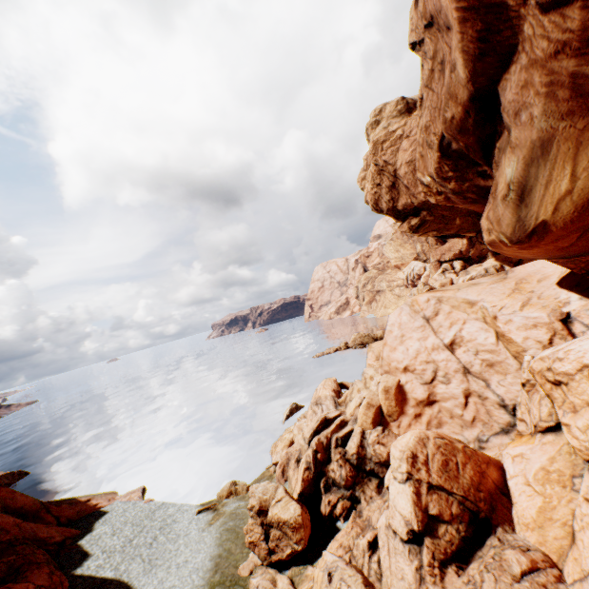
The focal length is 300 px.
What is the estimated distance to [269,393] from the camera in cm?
4573

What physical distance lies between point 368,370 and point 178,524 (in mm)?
15677

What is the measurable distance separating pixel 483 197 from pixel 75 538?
2973 cm

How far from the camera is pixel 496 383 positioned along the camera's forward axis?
13.6 meters

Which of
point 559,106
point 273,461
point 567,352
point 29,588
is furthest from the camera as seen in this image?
point 273,461

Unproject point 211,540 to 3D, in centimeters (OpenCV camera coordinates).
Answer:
(-460, 1364, 1665)

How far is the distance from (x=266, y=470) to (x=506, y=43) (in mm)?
27224

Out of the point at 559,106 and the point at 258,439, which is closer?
the point at 559,106

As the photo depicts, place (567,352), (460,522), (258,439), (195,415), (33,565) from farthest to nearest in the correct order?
(195,415) > (258,439) > (33,565) > (460,522) > (567,352)

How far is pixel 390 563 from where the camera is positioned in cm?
1077

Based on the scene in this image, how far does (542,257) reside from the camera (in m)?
10.7

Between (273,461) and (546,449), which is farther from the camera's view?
(273,461)

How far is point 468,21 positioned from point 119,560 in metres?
26.5

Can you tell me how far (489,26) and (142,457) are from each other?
42.8 metres

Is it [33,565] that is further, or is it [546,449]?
[33,565]

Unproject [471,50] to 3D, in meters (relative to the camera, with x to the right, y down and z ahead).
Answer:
(4.44, -6.12, 7.78)

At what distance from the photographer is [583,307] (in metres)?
11.0

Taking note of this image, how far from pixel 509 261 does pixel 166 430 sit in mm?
74837

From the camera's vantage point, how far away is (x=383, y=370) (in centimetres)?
1784

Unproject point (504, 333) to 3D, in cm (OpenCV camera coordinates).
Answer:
(874, 164, 1277)

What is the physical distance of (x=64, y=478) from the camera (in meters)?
34.5

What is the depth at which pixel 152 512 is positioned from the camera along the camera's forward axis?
21946 mm

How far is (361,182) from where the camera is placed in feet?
172
